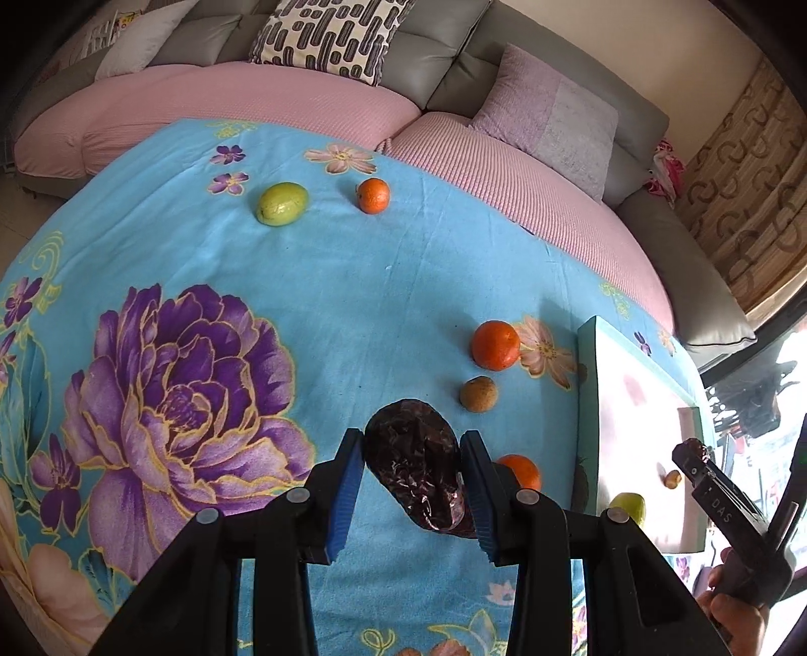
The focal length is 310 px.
[request] depth of the large orange at x=496, y=344
1: 22.1cm
2: 37.0cm
3: 13.3cm
4: 7.9cm
[reply] 1: 22.1cm
[request] How do the blue floral cloth and the dark wrinkled date compare, which is closer to the camera?
1: the blue floral cloth
2: the dark wrinkled date
[reply] 2: the dark wrinkled date
[request] between the small brown fruit at x=478, y=394 and the small orange at x=373, y=196 which is further from camera
1: the small brown fruit
2: the small orange
[reply] 2: the small orange
[request] I'd like to know the distance between the green fruit at x=282, y=203 and the dark wrinkled date at x=415, y=469.
1: 22.6cm
2: 38.1cm
3: 13.5cm
[reply] 1: 22.6cm
